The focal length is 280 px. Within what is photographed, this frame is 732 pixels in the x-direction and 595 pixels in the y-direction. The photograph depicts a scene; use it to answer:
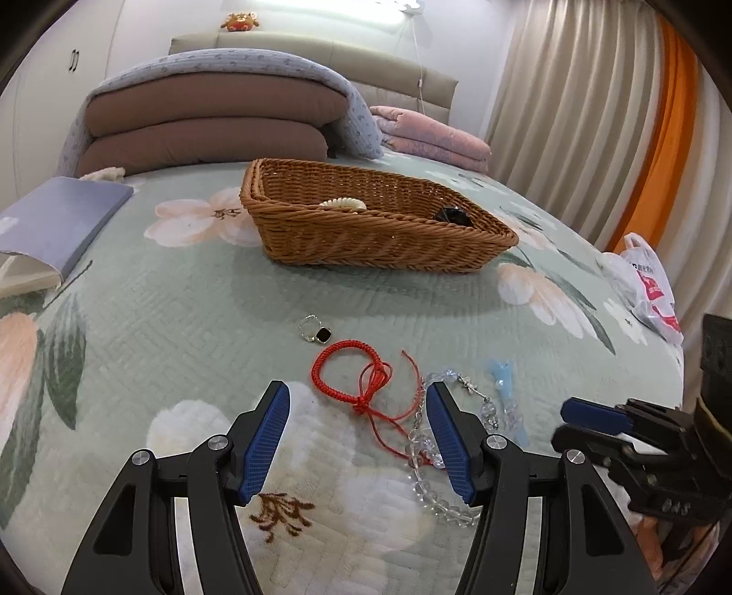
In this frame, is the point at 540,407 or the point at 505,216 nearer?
the point at 540,407

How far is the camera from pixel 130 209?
0.925 ft

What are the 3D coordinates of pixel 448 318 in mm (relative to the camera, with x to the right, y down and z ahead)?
(77, 5, 238)

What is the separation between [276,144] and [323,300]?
509mm

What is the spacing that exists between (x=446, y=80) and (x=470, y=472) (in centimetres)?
226.1

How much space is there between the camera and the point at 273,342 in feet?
0.58

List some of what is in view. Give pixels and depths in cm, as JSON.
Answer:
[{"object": "bedspread", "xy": [182, 366], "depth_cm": 14.4}, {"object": "wicker basket", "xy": [379, 228], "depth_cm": 21.1}]

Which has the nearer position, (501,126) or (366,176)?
(366,176)

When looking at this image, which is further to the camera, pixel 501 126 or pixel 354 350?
pixel 501 126

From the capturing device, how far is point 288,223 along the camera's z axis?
0.631 ft

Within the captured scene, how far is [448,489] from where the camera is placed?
0.12 meters

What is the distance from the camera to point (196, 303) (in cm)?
18.5

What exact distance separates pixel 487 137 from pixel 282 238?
2.47 m

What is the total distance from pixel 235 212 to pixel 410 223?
8.96 inches

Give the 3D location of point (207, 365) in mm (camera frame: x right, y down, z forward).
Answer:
(-92, 31, 151)

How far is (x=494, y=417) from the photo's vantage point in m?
0.16

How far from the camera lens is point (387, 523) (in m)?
0.11

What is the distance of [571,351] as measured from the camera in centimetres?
24.4
